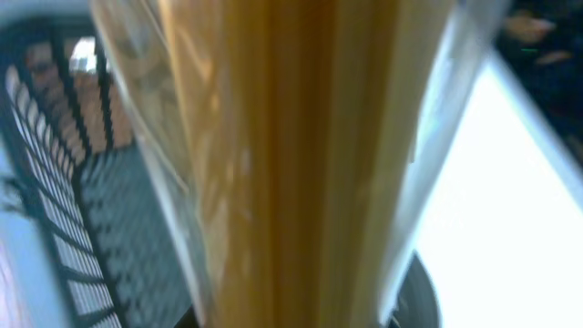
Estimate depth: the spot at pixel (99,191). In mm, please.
424mm.
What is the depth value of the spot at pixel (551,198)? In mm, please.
381mm.
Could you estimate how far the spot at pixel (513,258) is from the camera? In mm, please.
399mm.
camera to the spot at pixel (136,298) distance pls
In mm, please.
392mm.
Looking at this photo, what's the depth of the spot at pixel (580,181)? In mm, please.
371mm.
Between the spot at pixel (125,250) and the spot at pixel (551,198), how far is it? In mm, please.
575mm.
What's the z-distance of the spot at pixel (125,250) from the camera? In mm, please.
409mm.
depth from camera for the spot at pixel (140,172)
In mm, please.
457mm.
